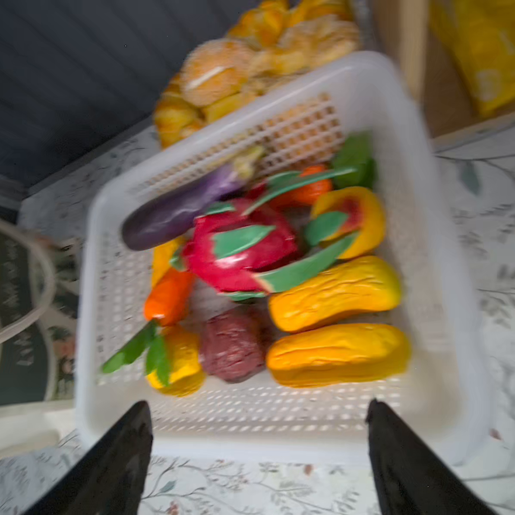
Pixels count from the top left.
Q1. In a top-to-bottom list of what's in the photo, would the eggplant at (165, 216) be placed ahead of the carrot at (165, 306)? Format: JSON
A1. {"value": "yes"}

Q2. Turning the image 90 degrees counterclockwise, in which half would the carrot land, bottom or top? Format: JSON
A2. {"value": "bottom"}

Q3. Which has less clearance from the photo's top edge, the carrot or the eggplant? Format: JSON
A3. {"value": "the eggplant"}

Q4. To back off from the eggplant, should the gripper head left or right in the camera's view? Format: JSON
A4. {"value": "right"}

